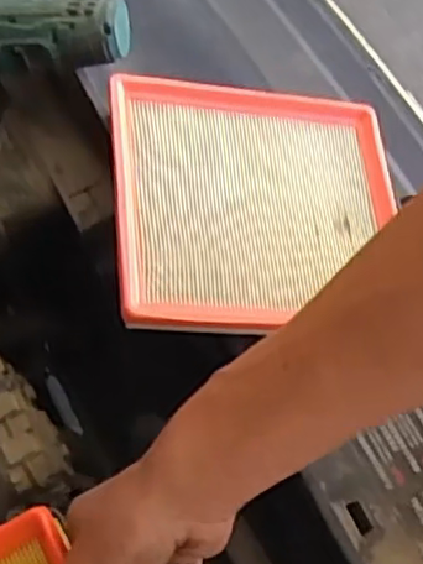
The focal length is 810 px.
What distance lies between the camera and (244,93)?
60.7 centimetres

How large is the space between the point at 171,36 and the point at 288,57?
9.8 centimetres

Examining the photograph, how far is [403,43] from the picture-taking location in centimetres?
155.9

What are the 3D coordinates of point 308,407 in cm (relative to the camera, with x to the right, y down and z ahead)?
(4.6, 5.9, 37.5)

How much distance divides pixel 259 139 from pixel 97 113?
0.12 meters

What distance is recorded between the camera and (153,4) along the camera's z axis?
0.69 meters

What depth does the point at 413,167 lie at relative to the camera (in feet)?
2.14

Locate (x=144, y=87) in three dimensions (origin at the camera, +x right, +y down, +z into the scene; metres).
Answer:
(-0.047, -0.136, 0.588)

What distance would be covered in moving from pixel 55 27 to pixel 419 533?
42.5cm

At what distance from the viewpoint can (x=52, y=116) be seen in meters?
0.65

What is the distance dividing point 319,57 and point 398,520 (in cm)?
39.1

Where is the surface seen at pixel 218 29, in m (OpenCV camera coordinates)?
(0.006, -0.207, 0.692)

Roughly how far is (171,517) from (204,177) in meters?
0.26

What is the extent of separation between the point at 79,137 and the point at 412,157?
263mm

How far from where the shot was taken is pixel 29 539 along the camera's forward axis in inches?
19.32

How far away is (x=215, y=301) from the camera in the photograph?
533mm

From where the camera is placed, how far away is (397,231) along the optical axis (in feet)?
1.21

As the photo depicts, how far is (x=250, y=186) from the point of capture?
1.921 feet
